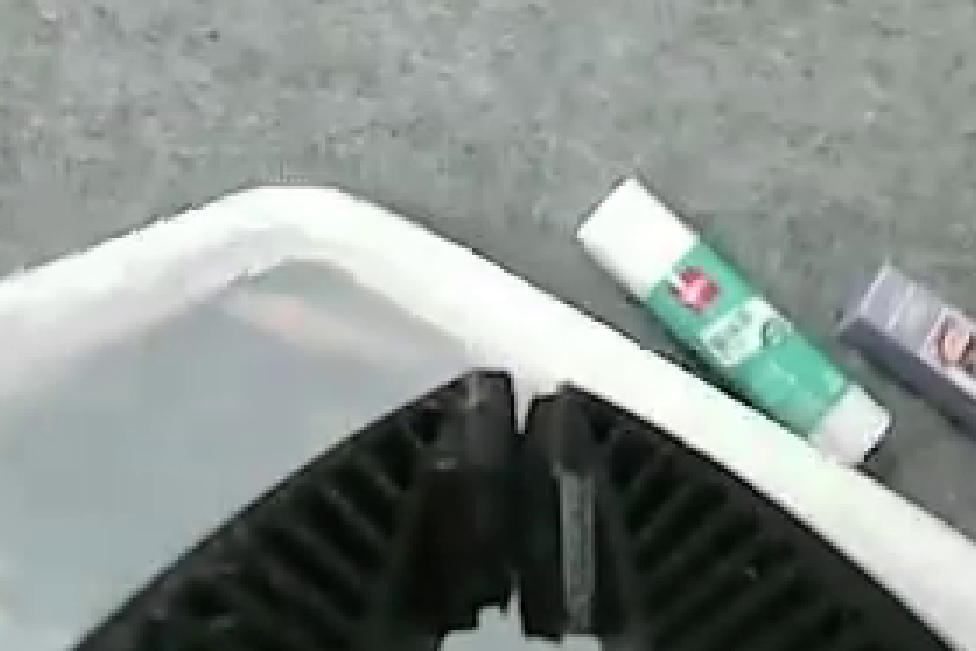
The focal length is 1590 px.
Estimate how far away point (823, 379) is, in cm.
35.2
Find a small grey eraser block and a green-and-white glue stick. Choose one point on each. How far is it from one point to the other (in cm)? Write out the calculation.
Small grey eraser block: pixel (963, 365), depth ≈ 36.5 cm
Green-and-white glue stick: pixel (736, 327), depth ≈ 35.1 cm
Difference in the image plane ≈ 5.4 cm
Depth difference = 36.5 - 35.1 = 1.4 cm
Straight-line distance = √(difference in the image plane² + depth difference²) = √(5.4² + 1.4²) = 5.6 cm
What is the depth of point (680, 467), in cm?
11.9
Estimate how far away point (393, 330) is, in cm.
34.0
